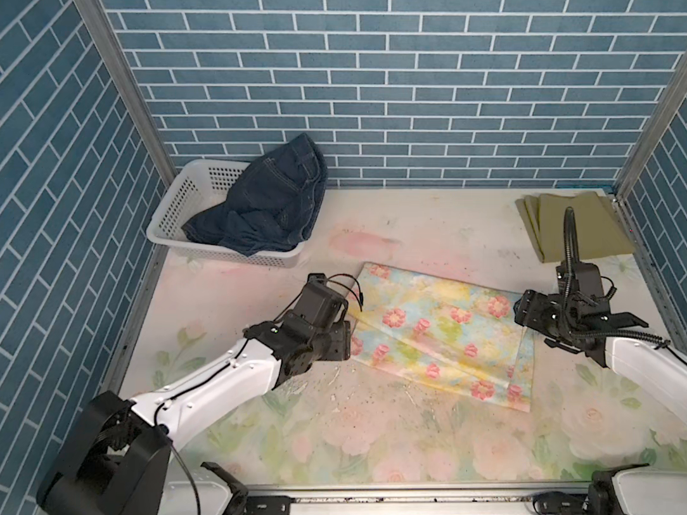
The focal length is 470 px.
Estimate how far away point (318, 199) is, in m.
1.04
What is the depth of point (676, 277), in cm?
106.8
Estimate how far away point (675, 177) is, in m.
1.06
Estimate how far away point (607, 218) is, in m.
1.16
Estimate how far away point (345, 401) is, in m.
0.88
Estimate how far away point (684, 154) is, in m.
1.03
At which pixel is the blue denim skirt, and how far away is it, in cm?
(277, 199), 116.5 cm
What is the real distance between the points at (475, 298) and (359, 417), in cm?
34.3
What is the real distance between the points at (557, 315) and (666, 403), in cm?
24.9
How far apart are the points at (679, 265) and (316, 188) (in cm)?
83.4
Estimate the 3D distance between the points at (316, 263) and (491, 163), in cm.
52.4
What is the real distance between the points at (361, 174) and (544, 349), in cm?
62.9
